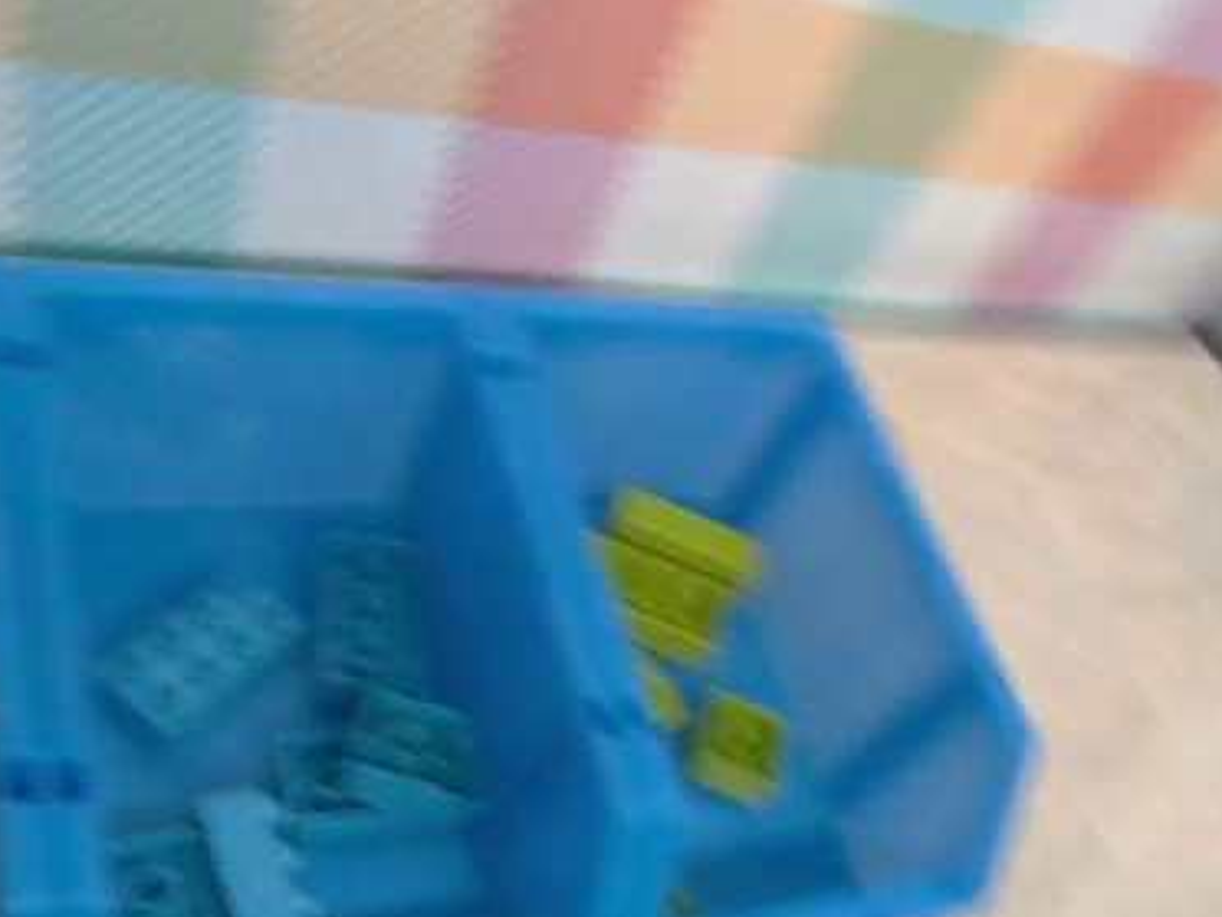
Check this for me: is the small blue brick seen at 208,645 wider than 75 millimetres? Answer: No
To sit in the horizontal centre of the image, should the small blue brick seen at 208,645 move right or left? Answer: Right
